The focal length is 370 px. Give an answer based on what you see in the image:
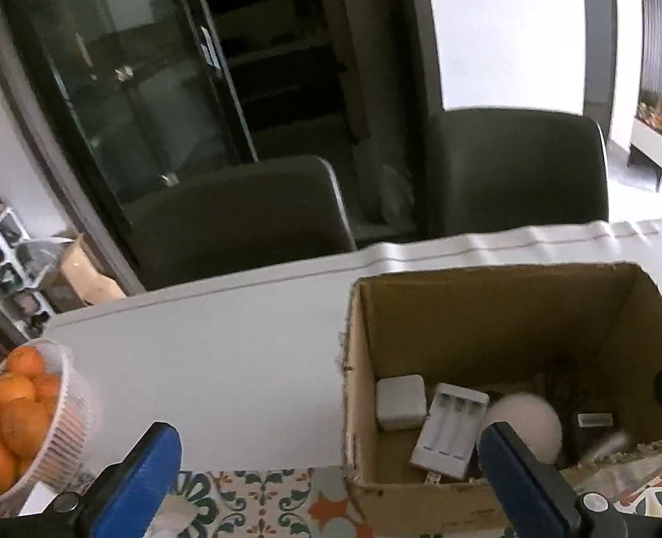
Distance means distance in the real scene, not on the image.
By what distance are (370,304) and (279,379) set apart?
17.5 centimetres

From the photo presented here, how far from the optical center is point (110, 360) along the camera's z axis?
1.511 feet

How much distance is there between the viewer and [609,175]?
6.289ft

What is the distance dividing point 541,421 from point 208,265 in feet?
1.715

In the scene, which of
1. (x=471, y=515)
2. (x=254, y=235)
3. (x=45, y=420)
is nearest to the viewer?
(x=471, y=515)

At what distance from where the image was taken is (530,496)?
0.067 metres

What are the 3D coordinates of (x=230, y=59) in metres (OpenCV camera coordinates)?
(-0.790, -1.719, 2.565)

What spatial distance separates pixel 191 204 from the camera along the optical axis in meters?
0.560

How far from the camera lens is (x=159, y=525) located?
24.0 centimetres

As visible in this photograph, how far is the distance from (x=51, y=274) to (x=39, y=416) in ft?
4.387

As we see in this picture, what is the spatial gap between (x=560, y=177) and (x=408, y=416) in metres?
0.583

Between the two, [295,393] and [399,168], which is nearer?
[295,393]

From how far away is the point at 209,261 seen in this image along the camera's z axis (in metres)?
0.584

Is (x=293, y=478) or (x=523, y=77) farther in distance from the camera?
(x=523, y=77)

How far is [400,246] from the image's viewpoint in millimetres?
511

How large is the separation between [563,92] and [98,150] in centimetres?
186.1

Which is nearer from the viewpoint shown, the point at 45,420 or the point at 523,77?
the point at 45,420

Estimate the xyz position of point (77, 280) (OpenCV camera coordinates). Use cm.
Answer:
(-113.9, 1.3, 138.3)

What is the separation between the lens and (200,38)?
1.044m

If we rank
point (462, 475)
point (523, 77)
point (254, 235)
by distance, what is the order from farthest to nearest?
point (523, 77), point (254, 235), point (462, 475)

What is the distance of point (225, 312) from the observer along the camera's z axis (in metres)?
0.483

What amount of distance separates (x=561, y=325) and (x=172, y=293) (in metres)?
0.521

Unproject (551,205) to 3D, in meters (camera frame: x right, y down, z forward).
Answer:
(0.426, -0.138, 0.623)
